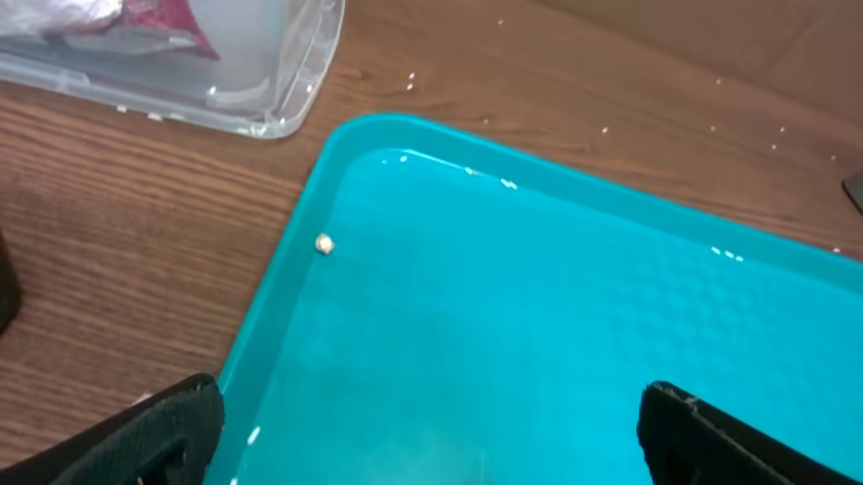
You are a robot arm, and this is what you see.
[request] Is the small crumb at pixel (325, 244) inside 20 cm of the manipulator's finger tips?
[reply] yes
